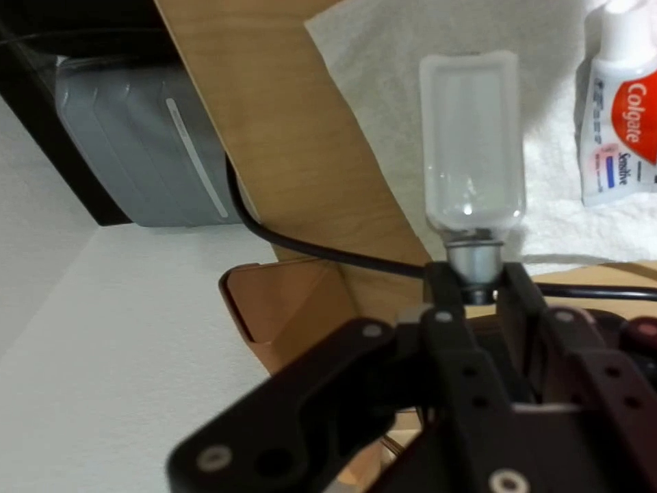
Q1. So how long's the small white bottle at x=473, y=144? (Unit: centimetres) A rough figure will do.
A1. 8

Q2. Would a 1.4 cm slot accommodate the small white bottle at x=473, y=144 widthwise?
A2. No.

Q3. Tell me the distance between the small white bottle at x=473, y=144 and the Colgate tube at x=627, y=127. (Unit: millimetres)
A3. 97

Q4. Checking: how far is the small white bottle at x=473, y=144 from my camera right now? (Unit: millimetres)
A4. 155

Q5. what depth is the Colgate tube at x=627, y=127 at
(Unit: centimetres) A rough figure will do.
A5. 21

